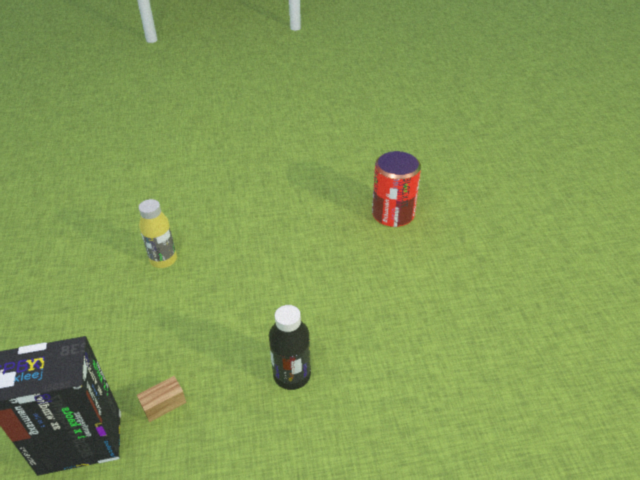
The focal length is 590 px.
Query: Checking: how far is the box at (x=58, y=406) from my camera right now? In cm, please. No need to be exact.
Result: approximately 61 cm
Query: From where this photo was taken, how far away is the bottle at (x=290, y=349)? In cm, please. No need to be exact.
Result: approximately 72 cm
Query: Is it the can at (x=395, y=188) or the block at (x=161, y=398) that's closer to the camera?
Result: the block
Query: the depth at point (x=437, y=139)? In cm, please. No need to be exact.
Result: approximately 120 cm
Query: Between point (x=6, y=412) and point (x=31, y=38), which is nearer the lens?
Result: point (x=6, y=412)
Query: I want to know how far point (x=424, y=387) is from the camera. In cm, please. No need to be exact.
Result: approximately 78 cm
